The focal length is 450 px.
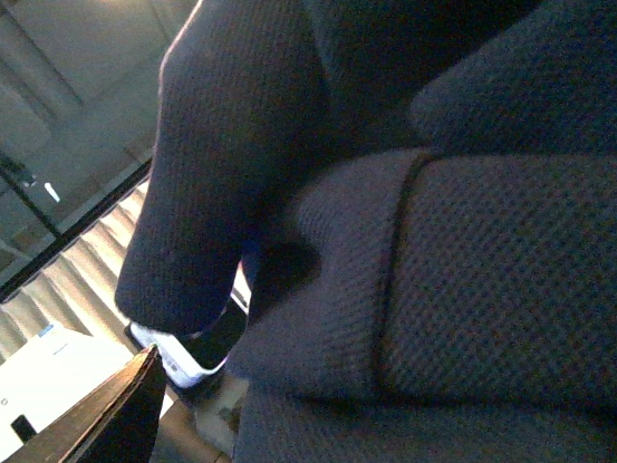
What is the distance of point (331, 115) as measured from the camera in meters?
0.068

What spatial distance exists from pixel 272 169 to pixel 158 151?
18 mm

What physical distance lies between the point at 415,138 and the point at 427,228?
0.017 meters

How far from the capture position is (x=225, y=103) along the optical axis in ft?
0.207

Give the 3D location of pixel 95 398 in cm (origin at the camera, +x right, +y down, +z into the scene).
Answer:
(-3.8, 3.0, 7.7)

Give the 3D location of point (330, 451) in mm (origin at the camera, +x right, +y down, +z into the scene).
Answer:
(3, 29, 58)

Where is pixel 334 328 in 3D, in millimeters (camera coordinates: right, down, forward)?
(3, 12, 56)

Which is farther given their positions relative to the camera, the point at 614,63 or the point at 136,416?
the point at 136,416

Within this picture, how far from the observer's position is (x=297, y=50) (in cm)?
6.3

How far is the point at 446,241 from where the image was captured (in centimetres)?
5.3

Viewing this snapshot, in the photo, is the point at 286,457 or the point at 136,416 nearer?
the point at 286,457

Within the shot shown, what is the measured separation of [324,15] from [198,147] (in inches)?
0.99

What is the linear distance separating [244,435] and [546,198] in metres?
0.055

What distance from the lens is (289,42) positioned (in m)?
0.063

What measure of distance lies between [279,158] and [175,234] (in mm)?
20

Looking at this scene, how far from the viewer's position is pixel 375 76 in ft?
0.210

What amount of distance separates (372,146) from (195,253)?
0.105ft

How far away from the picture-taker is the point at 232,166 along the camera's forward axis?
6.6cm

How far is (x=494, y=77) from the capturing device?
2.23 inches

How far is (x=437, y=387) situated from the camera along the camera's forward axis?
5.3 centimetres
